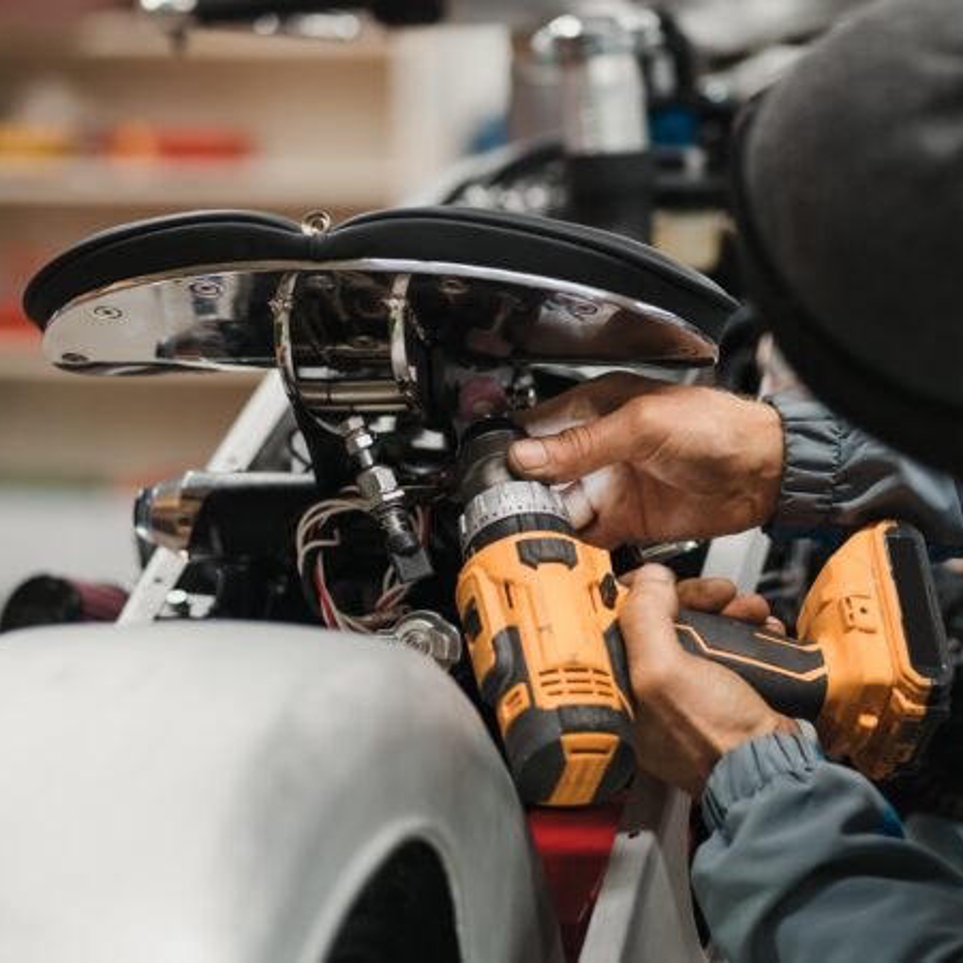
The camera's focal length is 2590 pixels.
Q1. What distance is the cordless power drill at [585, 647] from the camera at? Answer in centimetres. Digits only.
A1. 106.0

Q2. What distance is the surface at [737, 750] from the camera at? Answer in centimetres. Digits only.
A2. 105.7

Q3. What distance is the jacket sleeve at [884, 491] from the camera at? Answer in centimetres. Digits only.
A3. 122.6

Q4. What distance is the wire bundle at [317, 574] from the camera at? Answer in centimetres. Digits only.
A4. 116.6

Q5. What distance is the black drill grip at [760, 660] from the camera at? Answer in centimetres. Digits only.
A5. 111.8

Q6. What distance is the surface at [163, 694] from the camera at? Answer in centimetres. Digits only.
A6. 92.2

